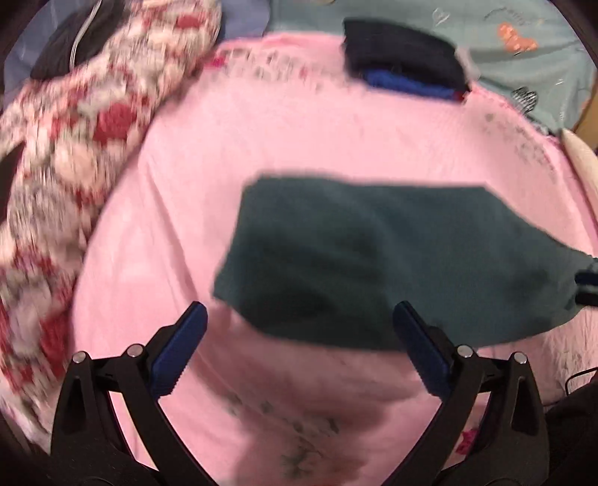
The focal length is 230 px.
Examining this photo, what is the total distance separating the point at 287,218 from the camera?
6.90 inches

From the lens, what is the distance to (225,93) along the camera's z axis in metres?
0.288

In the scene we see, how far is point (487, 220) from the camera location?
0.168 m

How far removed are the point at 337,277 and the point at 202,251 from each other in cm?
10.7

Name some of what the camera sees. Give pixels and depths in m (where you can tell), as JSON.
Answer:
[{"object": "red floral quilt", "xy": [67, 149]}, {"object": "pink bedspread", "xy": [283, 135], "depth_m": 0.241}, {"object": "teal sheet", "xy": [523, 49]}, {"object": "cream pillow", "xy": [583, 160]}]

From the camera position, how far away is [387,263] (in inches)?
6.21

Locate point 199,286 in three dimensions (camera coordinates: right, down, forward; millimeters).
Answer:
(-74, 37, 159)

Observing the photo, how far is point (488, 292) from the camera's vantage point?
0.474ft

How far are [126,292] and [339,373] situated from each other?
0.593 feet

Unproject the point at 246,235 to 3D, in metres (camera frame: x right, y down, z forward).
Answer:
(-0.039, -0.001, 0.173)

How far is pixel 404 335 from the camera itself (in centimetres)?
9.0

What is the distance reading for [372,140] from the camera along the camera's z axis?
24.4cm

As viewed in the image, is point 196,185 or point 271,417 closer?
point 271,417

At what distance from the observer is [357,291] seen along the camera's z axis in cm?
14.8

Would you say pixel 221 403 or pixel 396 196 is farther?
pixel 396 196

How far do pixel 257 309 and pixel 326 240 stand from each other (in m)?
0.069

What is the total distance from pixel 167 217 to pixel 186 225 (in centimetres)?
2.5

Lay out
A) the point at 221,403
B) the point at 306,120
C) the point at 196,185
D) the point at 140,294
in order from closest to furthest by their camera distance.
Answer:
the point at 221,403 < the point at 140,294 < the point at 196,185 < the point at 306,120
